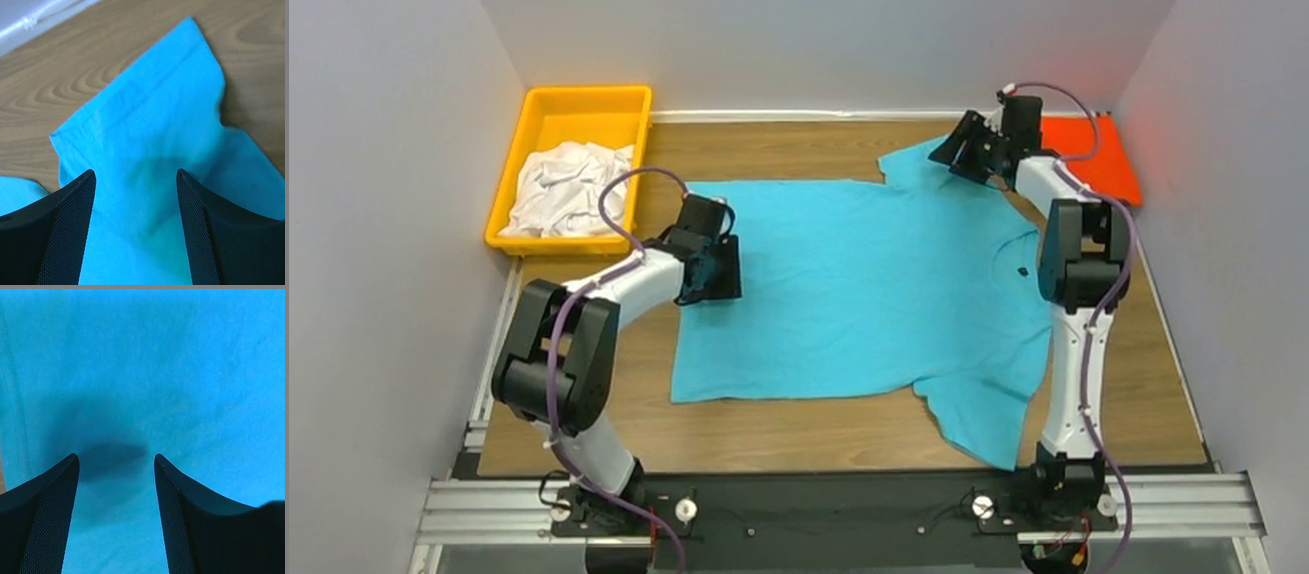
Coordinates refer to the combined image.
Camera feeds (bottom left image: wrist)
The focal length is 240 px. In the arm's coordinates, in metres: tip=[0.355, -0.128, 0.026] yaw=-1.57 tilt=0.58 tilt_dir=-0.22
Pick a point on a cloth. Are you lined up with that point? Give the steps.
Cloth: pixel (173, 371)
Going straight down, the gripper lands at: (113, 452)
Gap right in the picture ~ 0.037 m
Gap up in the picture ~ 0.053 m
Picture right, in the arm's axes = (cos(yaw), sin(yaw)) = (cos(-1.57), sin(-1.57)) = (0.001, -1.000)
Picture up, in the arm's axes = (-sin(yaw), cos(yaw)) = (1.000, 0.001)
Move = gap right * picture right + gap up * picture up = 0.037 * (0.001, -1.000) + 0.053 * (1.000, 0.001) = (0.053, -0.037) m
Goal = tip + move = (0.355, -0.128) + (0.053, -0.037) = (0.408, -0.165) m
Length of the move = sqrt(0.053**2 + (-0.037)**2) = 0.065 m
Lined up (within 0.02 m)? 0.065 >= 0.02, so no
